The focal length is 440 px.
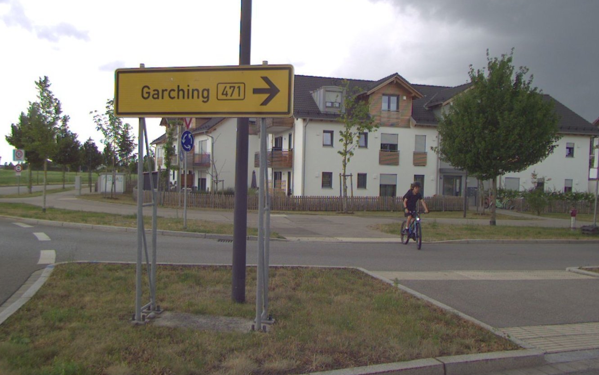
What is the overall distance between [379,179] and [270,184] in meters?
8.09

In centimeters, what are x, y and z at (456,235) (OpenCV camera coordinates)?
(442, 132, 1312)

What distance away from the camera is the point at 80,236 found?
9732 mm

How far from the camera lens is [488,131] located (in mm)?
18135

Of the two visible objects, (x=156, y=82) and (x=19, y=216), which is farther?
(x=19, y=216)

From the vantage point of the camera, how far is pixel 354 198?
2870 cm

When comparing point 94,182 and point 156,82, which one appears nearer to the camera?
point 156,82

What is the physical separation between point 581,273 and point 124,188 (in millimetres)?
37101

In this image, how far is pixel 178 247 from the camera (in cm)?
898

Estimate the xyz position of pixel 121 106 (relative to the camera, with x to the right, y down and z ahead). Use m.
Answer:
(-1.71, -0.75, 4.09)

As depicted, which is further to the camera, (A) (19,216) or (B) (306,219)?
(B) (306,219)

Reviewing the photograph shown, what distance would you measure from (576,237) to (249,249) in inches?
425

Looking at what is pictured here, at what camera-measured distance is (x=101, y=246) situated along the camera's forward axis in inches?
336

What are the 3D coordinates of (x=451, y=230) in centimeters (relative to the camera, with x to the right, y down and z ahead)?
(479, 130, 1460)

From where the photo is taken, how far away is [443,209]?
28610mm

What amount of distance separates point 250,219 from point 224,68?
1326 cm

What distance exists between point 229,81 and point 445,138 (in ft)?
56.7

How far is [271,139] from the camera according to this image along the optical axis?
39281 mm

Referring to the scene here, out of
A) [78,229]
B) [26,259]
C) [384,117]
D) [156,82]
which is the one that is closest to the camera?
[156,82]

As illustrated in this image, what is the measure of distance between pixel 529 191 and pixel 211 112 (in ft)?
100

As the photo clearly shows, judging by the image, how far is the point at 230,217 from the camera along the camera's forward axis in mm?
17575

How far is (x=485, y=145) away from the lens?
59.6 ft

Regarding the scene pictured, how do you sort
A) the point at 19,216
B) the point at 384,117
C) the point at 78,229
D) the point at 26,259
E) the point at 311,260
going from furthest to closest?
1. the point at 384,117
2. the point at 19,216
3. the point at 78,229
4. the point at 311,260
5. the point at 26,259
